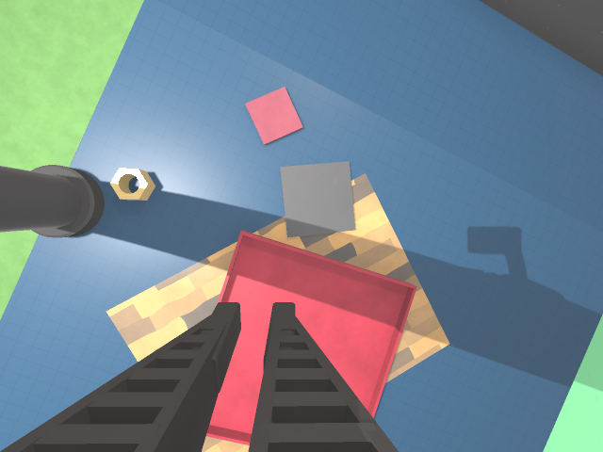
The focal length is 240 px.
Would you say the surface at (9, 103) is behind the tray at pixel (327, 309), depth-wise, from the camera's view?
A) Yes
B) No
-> A) Yes
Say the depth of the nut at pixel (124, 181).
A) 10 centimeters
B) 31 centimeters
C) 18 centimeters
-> B) 31 centimeters
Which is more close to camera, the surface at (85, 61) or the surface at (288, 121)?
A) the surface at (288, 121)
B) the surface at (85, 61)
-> A) the surface at (288, 121)
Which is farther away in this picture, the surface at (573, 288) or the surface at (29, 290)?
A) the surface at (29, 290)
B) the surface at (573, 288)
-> B) the surface at (573, 288)
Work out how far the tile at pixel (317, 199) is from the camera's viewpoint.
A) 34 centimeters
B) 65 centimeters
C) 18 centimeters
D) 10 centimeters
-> A) 34 centimeters
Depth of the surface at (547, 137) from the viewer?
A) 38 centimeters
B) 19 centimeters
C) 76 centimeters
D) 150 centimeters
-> A) 38 centimeters
